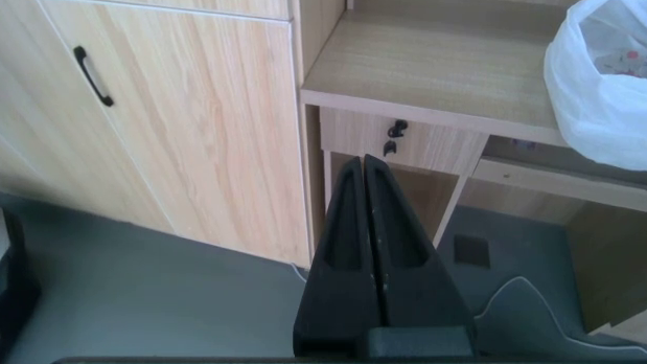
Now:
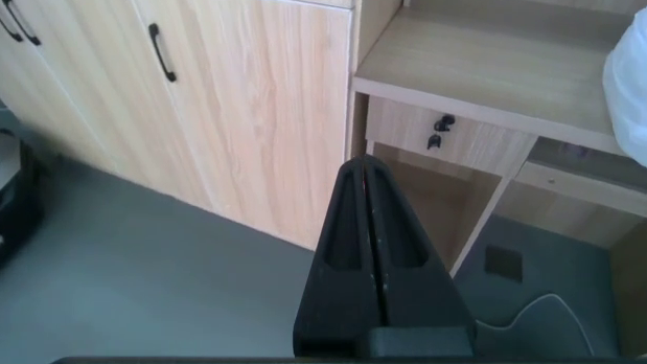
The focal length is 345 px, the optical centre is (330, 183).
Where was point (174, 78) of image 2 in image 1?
[110, 103]
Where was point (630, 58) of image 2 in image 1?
[566, 54]
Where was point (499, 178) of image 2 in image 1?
[456, 177]
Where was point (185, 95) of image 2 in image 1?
[126, 119]
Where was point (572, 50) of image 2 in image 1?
[513, 45]
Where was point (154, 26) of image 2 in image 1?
[79, 49]
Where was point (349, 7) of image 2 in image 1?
[287, 19]
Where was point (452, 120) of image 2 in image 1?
[404, 125]
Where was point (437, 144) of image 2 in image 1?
[393, 150]
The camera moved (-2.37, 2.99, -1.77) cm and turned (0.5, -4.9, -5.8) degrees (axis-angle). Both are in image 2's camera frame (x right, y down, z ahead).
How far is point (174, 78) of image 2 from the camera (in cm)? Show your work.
Same point in image 1: (110, 103)
Lens distortion: small
Corrected for the turn = (110, 103) rotated by (-0.5, 4.9, 5.8) degrees = (158, 91)
Shift in x = 158 - 174 = -16 px
Pixels from centre = 158 - 330 = -172 px
Depth = (focal length * move right - pixels from centre * move ahead) / shift = (345 * (-2.37) - (-172) * (-1.77)) / (-16) = (-817.65 - 304.44) / (-16) = -1122.09 / (-16) = 70.1 cm
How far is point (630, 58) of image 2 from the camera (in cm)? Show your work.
Same point in image 1: (566, 54)
Lens distortion: small
Corrected for the turn = (566, 54) rotated by (-0.5, 4.9, 5.8) degrees = (624, 76)
Shift in y = 76 - 58 = 18 px
Pixels from centre = 76 - 183 = -107 px
Depth = (focal length * move down - pixels from centre * move ahead) / shift = (345 * 2.99 - (-107) * (-1.77)) / 18 = (1031.55 - 189.39) / 18 = 842.16 / 18 = 46.8 cm
